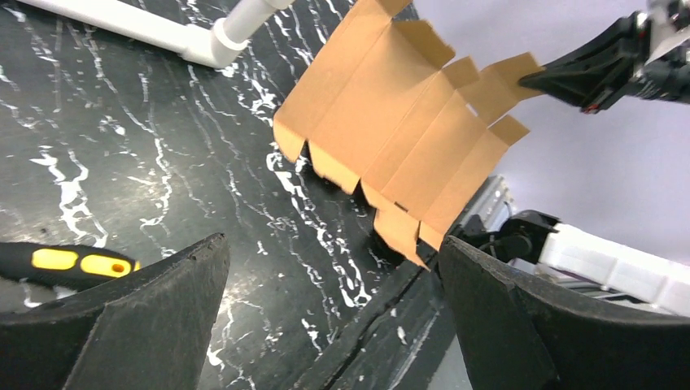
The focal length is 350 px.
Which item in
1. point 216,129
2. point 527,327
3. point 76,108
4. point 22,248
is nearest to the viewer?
point 527,327

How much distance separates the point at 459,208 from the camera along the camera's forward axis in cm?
54.4

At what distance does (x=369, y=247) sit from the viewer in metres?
0.47

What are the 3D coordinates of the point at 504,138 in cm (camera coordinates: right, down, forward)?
(24.8, -8.9, 52.3)

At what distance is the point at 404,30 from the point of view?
0.41 m

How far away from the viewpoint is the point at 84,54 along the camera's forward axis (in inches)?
11.27

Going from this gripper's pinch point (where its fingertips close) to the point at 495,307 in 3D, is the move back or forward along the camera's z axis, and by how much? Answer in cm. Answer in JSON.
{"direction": "back", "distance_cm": 5.3}

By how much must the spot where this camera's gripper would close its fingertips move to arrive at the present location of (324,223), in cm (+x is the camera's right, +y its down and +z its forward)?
(-1.5, 1.2, 27.2)

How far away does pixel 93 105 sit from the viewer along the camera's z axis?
0.28m

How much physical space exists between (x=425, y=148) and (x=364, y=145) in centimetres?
9.3

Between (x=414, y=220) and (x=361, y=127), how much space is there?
0.556ft

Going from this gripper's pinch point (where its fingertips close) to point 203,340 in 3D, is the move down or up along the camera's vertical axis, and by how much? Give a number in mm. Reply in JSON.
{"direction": "down", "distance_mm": 32}

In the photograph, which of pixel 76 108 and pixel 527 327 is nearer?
pixel 527 327

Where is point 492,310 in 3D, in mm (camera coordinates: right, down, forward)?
(43, 32, 98)

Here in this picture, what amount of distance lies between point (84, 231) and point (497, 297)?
0.28m

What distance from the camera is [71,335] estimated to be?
0.201ft

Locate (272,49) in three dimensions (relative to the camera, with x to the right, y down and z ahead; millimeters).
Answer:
(-81, -185, 433)

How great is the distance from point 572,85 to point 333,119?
0.30 m

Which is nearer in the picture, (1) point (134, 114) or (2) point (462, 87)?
(1) point (134, 114)

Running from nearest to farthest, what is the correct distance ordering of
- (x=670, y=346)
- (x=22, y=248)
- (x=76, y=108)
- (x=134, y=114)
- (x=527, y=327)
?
(x=670, y=346), (x=527, y=327), (x=22, y=248), (x=76, y=108), (x=134, y=114)

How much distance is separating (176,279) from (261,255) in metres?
0.26

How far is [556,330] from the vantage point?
69 millimetres

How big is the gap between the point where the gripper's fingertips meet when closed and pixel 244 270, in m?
0.21

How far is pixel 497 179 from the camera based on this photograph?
0.82 metres

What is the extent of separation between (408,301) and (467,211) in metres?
0.26

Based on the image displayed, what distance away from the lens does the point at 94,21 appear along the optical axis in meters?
0.28

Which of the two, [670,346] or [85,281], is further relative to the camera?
[85,281]
